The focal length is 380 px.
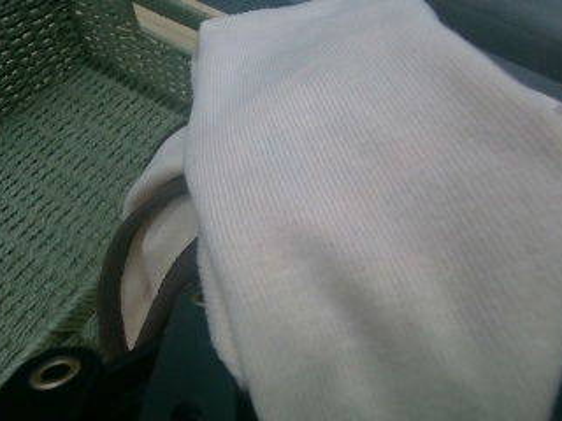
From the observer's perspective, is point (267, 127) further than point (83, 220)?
No

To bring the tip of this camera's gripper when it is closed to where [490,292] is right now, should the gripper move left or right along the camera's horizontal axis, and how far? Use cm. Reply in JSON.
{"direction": "right", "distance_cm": 1.6}

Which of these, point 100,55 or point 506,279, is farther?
point 100,55

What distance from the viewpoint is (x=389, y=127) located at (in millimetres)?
63

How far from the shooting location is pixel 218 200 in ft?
0.21

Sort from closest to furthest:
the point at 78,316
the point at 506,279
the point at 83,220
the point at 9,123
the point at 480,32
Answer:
the point at 506,279, the point at 78,316, the point at 83,220, the point at 9,123, the point at 480,32

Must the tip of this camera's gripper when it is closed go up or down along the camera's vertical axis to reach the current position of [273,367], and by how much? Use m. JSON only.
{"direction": "down", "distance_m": 0.018}

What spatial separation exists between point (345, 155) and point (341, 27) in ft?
0.11

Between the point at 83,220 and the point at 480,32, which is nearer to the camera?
the point at 83,220

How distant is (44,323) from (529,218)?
1.055 feet

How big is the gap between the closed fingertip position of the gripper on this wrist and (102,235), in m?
0.27

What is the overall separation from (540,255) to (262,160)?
46mm

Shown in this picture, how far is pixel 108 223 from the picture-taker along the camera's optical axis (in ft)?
1.08

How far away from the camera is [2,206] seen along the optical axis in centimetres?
32.9

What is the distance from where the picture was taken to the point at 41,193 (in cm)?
33.9

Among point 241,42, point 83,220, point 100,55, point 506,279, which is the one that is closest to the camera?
point 506,279

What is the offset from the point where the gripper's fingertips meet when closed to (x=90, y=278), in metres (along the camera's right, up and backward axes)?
(-0.163, -0.046, -0.192)

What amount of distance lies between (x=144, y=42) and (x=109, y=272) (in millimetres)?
314

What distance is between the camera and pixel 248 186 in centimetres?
6.5

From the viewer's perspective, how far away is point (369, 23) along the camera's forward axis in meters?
0.07

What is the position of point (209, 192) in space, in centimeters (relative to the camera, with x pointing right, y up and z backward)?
(-1.2, 0.3, -6.7)

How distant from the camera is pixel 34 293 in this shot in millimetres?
295

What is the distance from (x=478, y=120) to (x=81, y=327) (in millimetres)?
307

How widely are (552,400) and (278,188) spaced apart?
0.05 m

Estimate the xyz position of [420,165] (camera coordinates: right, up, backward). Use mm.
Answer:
(22, 7, -60)

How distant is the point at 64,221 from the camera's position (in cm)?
32.7

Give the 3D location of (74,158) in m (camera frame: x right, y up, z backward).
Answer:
(-0.190, 0.048, -0.360)
